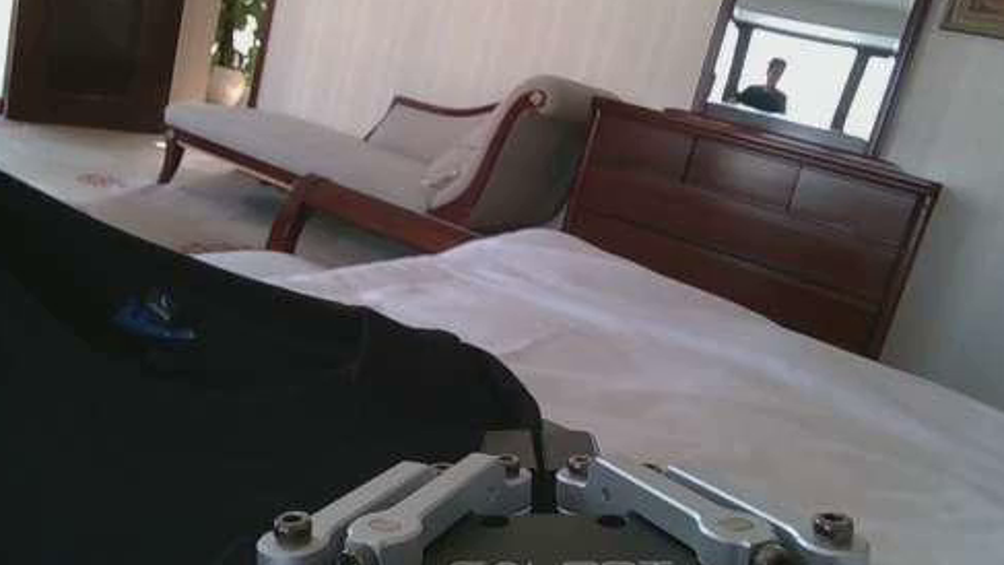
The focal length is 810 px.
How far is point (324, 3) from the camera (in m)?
4.067
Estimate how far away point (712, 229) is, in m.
2.712
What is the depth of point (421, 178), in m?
3.187
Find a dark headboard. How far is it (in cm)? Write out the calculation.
Location: (798, 231)
Edge pixels: (586, 153), (908, 270)
Span in pixels = sqrt((908 - 586)**2 + (270 - 153)**2) = 343 px
Real span ~ 111.4 cm
Depth = focal length * real span / span in pixels = 810 * 111.4 / 343 = 263.1 cm
